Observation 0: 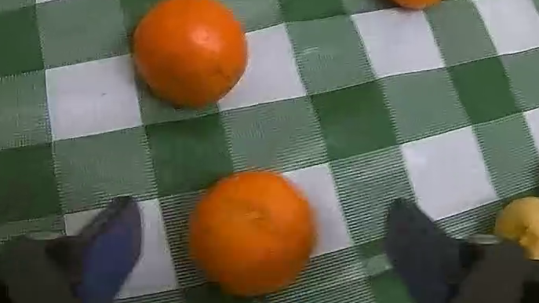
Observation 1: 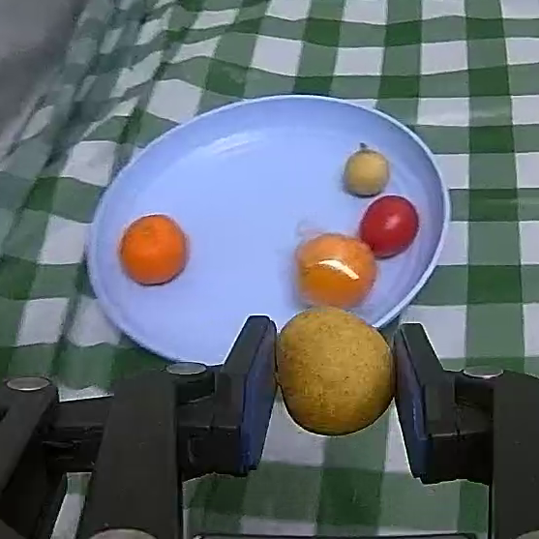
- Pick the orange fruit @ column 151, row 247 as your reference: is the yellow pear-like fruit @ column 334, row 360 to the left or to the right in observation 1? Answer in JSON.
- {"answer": "right"}
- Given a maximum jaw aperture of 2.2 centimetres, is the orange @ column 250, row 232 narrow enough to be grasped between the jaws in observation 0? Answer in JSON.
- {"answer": false}
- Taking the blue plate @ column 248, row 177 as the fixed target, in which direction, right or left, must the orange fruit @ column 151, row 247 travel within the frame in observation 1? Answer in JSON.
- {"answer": "right"}
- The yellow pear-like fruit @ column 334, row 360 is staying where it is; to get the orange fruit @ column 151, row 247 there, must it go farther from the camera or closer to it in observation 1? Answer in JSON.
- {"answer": "closer"}
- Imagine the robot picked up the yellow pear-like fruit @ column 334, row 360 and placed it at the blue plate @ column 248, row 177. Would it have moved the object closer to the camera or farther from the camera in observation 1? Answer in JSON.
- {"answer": "farther"}
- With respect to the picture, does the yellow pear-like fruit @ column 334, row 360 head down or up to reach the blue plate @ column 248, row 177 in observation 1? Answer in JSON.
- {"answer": "up"}
